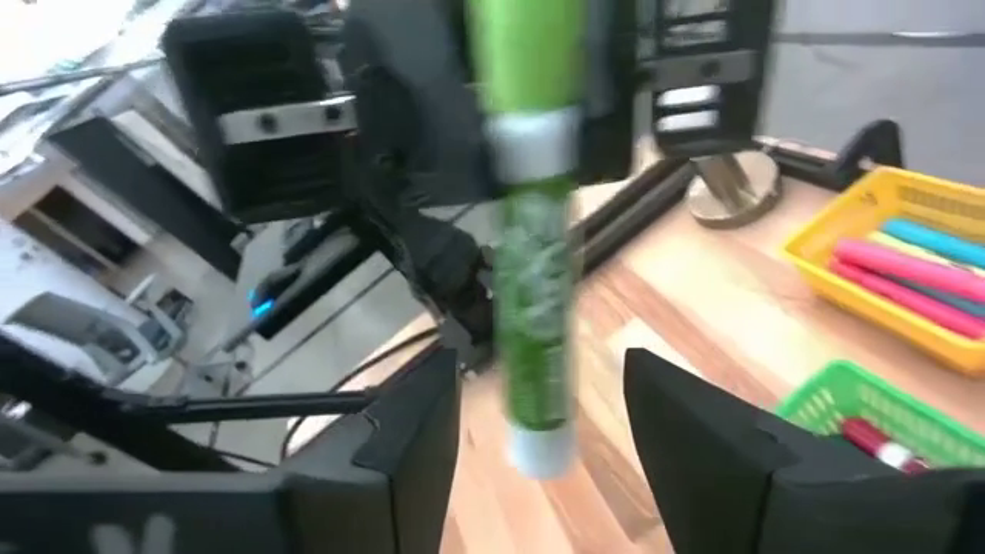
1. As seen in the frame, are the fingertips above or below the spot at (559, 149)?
In the frame, the fingertips are below the spot at (559, 149).
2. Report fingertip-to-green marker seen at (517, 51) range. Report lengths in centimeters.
6.8 centimetres in a straight line.
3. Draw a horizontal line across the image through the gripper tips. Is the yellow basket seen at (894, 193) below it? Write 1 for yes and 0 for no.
0.
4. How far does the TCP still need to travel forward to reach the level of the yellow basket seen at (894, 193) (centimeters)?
The yellow basket seen at (894, 193) is 30.1 centimetres ahead.
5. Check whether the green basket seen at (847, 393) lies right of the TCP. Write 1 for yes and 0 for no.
1
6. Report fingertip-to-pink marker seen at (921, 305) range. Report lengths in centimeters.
The gap is 37.2 centimetres.
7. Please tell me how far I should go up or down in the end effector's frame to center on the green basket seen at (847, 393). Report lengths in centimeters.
About 12.9 centimetres down.
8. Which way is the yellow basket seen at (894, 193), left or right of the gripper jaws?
My answer: right.
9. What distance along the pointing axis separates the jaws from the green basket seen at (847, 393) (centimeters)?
Looks like 18.3 centimetres.
